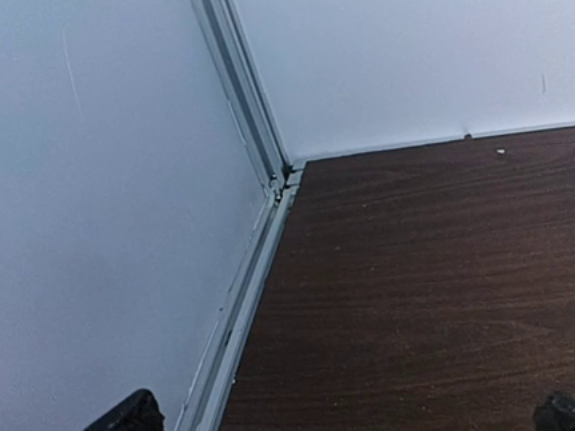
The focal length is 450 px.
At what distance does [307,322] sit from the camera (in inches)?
11.99

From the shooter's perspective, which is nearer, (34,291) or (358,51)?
(34,291)

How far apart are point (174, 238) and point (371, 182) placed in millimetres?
193

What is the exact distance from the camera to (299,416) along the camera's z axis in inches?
9.69

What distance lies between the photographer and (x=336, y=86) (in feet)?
1.458

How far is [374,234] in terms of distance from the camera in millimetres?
355

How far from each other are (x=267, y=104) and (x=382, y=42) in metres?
0.139

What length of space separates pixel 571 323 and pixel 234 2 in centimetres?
40.5

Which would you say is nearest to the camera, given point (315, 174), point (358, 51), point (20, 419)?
point (20, 419)

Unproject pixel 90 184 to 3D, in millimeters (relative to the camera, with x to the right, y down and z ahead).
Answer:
(-118, -17, 250)

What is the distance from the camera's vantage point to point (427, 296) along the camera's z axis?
286 millimetres

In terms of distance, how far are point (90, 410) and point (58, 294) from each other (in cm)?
6.5

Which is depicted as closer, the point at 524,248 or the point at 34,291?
the point at 34,291

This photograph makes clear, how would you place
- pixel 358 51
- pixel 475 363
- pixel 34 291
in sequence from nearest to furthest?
pixel 34 291, pixel 475 363, pixel 358 51

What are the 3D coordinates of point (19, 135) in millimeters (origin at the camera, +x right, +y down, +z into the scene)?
(-141, -39, 204)

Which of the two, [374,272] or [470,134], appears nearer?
[374,272]

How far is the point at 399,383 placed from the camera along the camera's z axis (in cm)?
24.3

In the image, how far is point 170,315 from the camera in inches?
11.71

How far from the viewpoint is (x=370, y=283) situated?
0.313 m

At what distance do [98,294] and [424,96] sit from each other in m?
0.352

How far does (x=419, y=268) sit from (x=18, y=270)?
25.4 cm

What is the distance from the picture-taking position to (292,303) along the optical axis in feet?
1.058

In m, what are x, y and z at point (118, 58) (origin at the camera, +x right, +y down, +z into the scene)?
(-0.119, -0.106, 0.283)
